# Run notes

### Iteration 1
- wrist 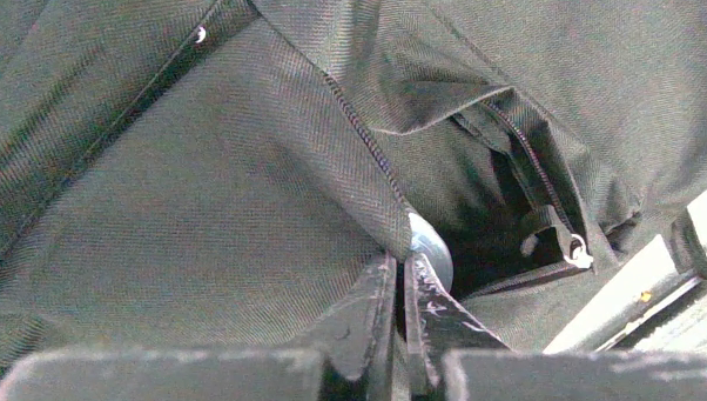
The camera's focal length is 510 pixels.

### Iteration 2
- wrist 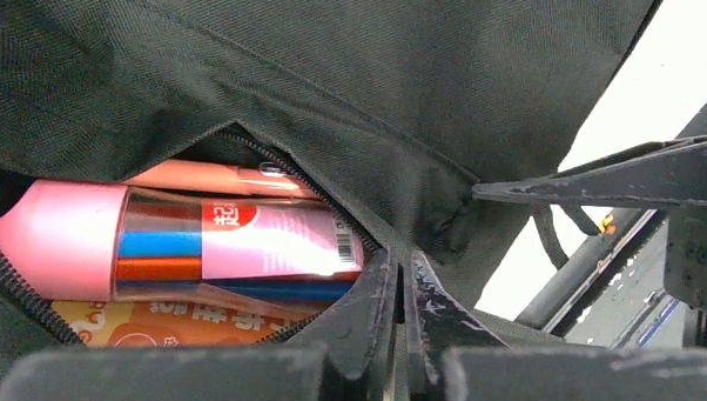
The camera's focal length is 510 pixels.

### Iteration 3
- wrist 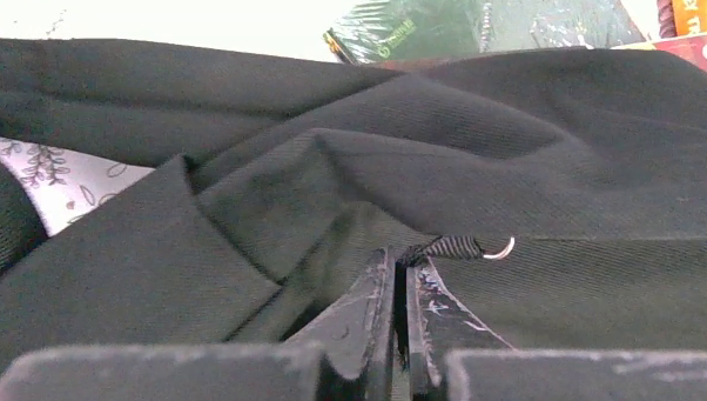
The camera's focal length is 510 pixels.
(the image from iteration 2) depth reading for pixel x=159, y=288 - 7.3 inches.

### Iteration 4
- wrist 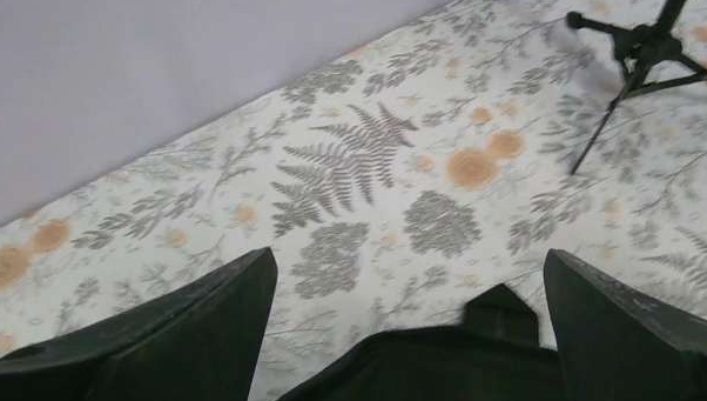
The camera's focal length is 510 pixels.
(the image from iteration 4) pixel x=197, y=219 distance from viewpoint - 17.1 inches.
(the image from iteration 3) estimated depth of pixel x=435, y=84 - 6.8 inches.
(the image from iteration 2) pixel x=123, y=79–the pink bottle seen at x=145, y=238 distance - 2.4 inches.
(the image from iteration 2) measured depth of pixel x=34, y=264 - 6.7 inches.
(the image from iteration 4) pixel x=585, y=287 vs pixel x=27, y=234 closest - Pixel x=585, y=287.
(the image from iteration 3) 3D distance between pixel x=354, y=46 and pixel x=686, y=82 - 5.6 inches.
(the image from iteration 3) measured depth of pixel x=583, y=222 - 5.2 inches.
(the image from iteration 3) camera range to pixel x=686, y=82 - 6.8 inches.
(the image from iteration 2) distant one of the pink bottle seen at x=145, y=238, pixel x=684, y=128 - Pixel x=684, y=128.
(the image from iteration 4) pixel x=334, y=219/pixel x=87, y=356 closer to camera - Pixel x=87, y=356.
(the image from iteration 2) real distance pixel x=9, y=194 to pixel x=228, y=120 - 2.8 inches.
